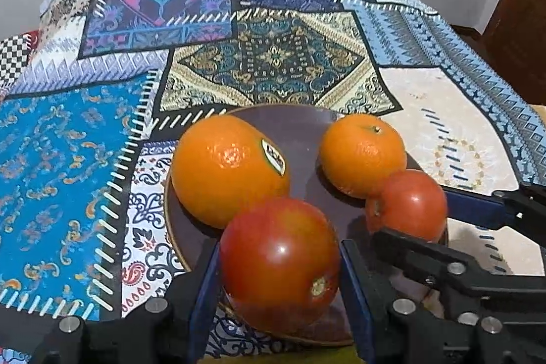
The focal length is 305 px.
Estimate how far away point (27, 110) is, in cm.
26.5
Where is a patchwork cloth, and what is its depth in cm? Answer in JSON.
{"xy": [33, 167], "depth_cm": 19.7}
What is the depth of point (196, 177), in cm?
14.5
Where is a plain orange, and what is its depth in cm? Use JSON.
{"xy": [359, 153], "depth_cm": 19.7}
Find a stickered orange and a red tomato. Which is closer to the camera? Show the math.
Stickered orange: pixel (226, 176), depth ≈ 14.3 cm
Red tomato: pixel (279, 262), depth ≈ 9.5 cm
Comparison: 9.5 < 14.3
Closer to the camera: red tomato
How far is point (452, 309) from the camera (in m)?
0.09
